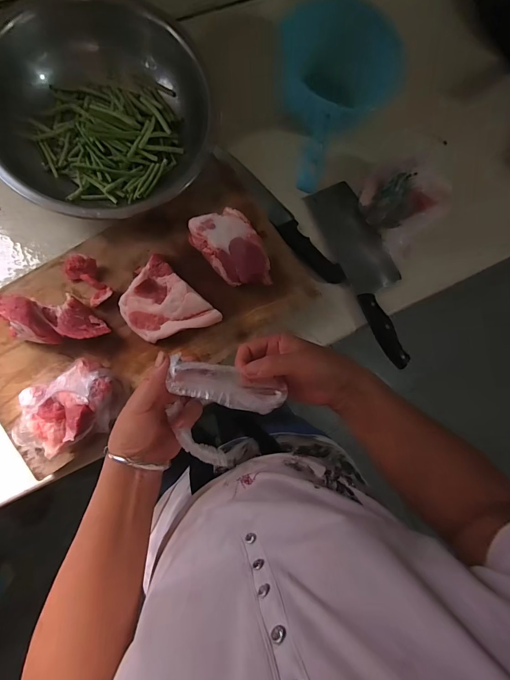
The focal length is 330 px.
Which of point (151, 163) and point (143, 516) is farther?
point (151, 163)

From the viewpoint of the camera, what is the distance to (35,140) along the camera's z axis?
459 millimetres

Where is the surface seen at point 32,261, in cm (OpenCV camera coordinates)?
(-32.8, -11.6, 46.5)

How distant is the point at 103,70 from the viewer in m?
0.50

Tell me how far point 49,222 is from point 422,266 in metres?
0.60

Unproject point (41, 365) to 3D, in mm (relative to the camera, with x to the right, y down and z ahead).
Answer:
(-278, 32, 409)

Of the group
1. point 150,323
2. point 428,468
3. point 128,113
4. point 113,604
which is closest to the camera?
point 113,604

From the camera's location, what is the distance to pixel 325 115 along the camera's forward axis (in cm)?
46.9

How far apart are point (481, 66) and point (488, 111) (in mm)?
76

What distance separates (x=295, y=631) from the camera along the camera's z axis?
186 millimetres

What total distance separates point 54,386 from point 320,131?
1.519 feet

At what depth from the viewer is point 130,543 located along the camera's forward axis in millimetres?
294

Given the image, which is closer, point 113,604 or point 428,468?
point 113,604

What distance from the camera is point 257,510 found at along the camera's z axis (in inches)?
11.33

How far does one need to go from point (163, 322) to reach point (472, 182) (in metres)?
0.59

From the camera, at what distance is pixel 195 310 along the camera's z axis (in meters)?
0.42

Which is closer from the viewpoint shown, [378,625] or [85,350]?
[378,625]

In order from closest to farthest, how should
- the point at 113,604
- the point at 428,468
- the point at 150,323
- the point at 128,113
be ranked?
the point at 113,604, the point at 428,468, the point at 150,323, the point at 128,113

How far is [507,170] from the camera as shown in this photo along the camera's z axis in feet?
2.01

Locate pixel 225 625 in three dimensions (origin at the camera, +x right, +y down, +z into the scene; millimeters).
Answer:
(-20, 180, 207)

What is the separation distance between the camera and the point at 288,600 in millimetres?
204

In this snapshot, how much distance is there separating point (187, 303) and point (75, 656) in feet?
1.14

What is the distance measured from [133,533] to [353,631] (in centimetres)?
20.7
